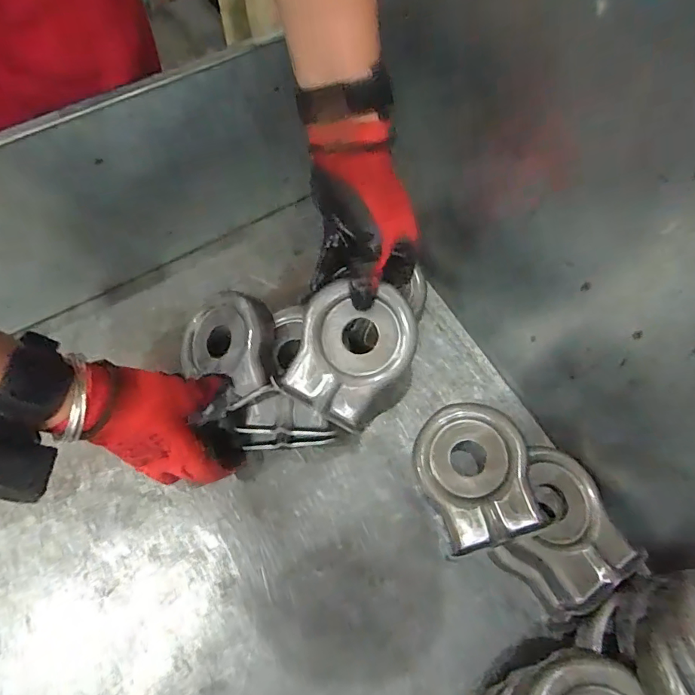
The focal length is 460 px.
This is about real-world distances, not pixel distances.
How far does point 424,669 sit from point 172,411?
288mm

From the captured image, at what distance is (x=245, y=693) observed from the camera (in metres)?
0.359

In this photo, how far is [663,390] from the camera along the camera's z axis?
29.0cm

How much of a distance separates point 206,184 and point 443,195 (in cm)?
22.6

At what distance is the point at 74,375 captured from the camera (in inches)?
11.73

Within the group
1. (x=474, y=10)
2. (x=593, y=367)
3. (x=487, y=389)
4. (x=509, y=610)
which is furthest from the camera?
(x=487, y=389)

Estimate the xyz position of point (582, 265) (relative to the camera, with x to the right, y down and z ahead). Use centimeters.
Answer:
(15.2, -5.3, 29.8)

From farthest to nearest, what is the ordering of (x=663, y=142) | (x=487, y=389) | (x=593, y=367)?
1. (x=487, y=389)
2. (x=593, y=367)
3. (x=663, y=142)

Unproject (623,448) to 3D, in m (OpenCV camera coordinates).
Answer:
(0.213, 0.078, 0.354)

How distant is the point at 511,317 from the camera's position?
0.396 m

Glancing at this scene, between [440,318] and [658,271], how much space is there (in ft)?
0.823

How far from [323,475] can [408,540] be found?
9.5 centimetres

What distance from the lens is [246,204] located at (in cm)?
49.7

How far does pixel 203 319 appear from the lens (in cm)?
44.3

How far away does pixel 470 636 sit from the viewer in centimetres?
37.8

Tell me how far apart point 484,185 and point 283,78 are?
0.620ft

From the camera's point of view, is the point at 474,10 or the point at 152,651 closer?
the point at 474,10

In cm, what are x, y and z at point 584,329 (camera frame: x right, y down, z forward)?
(16.8, -1.3, 32.6)

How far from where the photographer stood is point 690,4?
7.15 inches

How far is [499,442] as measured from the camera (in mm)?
397

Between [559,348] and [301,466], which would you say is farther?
[301,466]

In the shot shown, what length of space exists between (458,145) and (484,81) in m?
0.059

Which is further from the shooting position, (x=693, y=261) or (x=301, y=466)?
(x=301, y=466)
